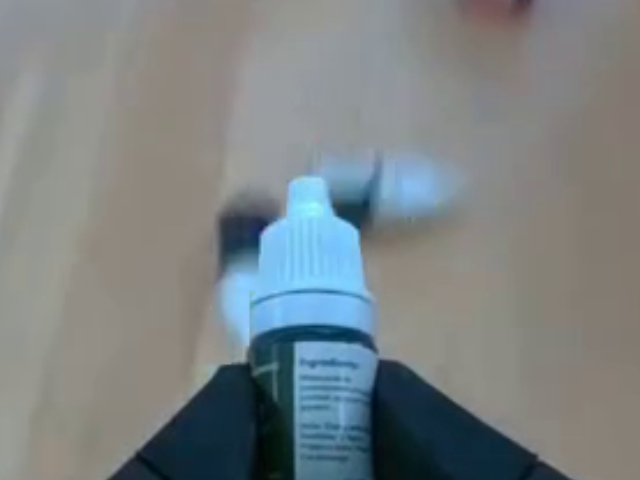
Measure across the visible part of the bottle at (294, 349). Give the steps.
Actual span ≈ 1.7 cm
Endpoints: (248, 349), (375, 351)
Apparent span = √((375 − 248)² + (351 − 349)²) = 127 px
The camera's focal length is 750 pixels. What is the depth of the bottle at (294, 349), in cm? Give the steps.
Distance from the camera = focal length × actual span / apparent span = 750 × 1.7 / 127 = 10.0 cm
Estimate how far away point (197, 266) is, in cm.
25.1
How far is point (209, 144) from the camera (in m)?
0.278
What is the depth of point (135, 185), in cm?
27.3
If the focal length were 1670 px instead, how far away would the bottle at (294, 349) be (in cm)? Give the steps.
Distance from the camera = focal length × actual span / apparent span = 1670 × 1.7 / 127 = 22.4 cm
